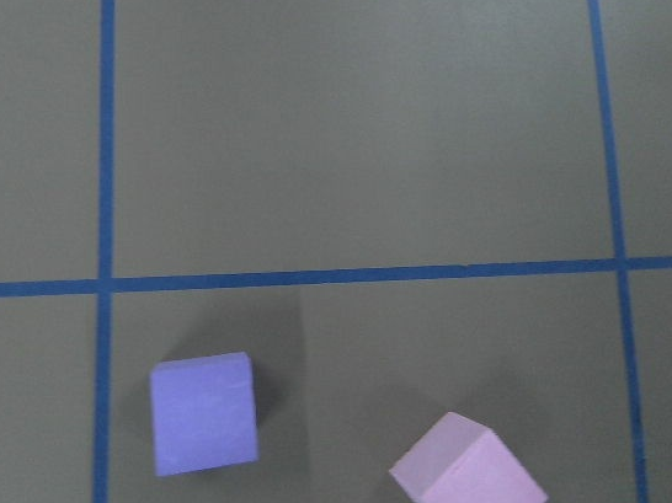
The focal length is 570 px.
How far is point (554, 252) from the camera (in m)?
0.453
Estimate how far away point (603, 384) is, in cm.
44.5
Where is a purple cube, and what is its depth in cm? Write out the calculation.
Pixel: (202, 396)
Edges: (198, 358), (208, 467)
Size in the image = √((208 − 198)² + (467 − 358)²) = 109 px
True size ≈ 6.3 cm
Distance = focal length × true size ÷ size in the image = 570 × 6.3 ÷ 109 = 32.9 cm
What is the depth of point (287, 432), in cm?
40.6
